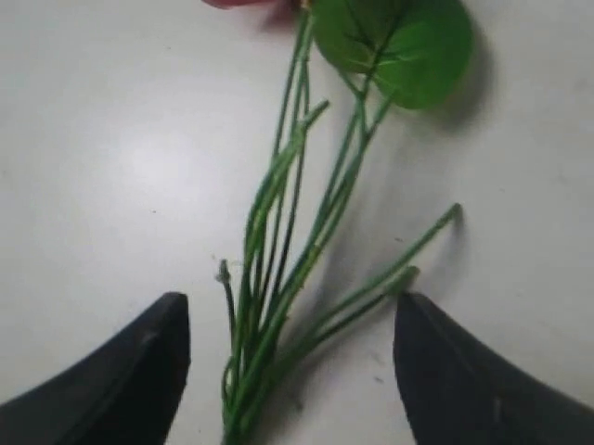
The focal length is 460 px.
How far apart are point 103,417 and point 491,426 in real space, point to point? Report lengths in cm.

roughly 6 centimetres

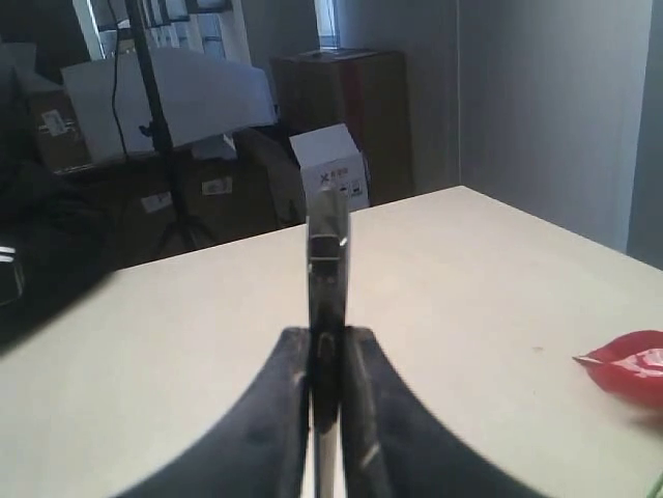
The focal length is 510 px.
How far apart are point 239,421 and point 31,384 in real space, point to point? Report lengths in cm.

roughly 53 centimetres

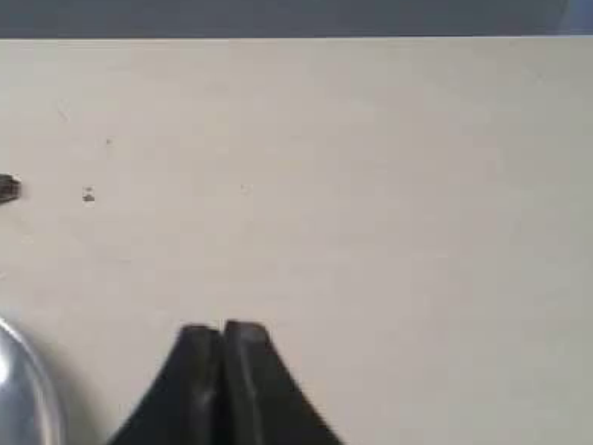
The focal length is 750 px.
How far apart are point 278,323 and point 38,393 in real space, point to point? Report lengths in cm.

roughly 13 centimetres

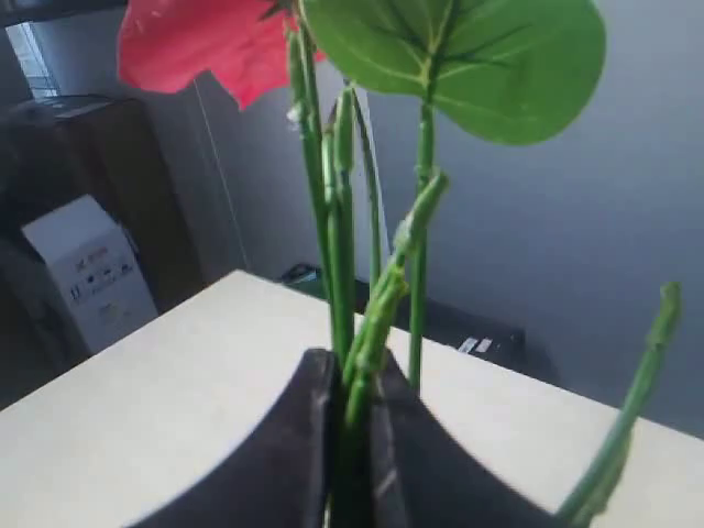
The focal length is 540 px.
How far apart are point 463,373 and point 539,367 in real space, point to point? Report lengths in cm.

roughly 40 centimetres

